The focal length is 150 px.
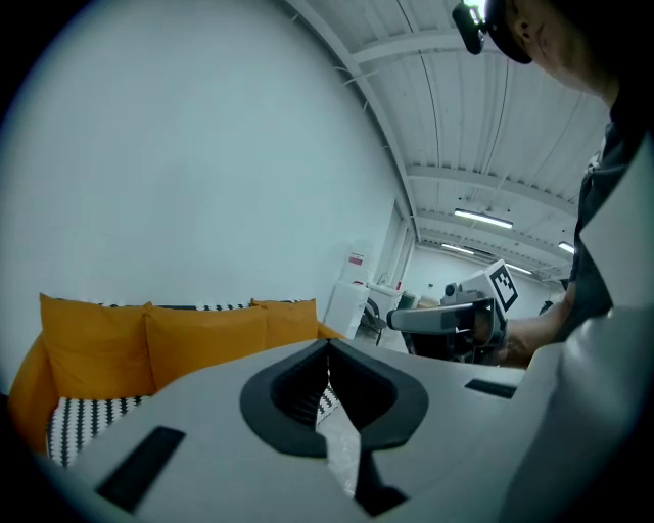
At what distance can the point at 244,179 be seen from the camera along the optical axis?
70.5 centimetres

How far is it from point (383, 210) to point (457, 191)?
5.771ft

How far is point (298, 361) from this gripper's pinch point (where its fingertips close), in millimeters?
45

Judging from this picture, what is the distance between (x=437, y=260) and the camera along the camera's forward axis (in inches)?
200.58

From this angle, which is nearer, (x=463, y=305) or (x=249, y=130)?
(x=463, y=305)

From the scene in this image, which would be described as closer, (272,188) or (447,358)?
(447,358)

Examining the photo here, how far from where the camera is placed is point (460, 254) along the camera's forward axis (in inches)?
183.55

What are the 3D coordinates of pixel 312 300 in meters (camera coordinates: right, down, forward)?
(-0.103, 0.296, 1.160)

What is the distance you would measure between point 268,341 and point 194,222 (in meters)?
0.727

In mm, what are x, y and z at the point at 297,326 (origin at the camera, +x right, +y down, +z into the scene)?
(-177, 409, 933)

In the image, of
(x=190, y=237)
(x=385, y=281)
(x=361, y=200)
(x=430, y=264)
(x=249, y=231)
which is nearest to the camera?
(x=190, y=237)

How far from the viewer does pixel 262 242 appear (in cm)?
88.9

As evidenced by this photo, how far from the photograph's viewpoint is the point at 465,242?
163.54 inches

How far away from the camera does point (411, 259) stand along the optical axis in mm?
5642

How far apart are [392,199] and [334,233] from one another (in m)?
1.800

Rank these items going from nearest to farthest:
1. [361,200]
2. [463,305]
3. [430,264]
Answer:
1. [463,305]
2. [361,200]
3. [430,264]

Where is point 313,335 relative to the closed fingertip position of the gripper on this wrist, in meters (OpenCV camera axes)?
(-0.097, 0.476, 0.939)

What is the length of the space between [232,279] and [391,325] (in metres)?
0.870

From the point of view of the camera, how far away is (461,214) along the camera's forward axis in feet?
8.003

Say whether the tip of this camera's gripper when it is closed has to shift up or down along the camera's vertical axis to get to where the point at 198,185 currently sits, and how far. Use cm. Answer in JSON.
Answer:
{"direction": "up", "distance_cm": 40.6}

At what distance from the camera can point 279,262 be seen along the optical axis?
1.026m

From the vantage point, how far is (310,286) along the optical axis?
1.348 m

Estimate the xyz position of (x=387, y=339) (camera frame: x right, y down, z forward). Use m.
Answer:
(1.072, 1.337, 2.392)

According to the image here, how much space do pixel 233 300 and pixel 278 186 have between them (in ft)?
2.439

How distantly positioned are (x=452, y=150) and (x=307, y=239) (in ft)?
7.881

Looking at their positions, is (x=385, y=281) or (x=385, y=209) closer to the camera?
(x=385, y=209)

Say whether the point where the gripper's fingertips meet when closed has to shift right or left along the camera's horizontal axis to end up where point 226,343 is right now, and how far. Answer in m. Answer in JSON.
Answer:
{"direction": "left", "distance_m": 0.454}
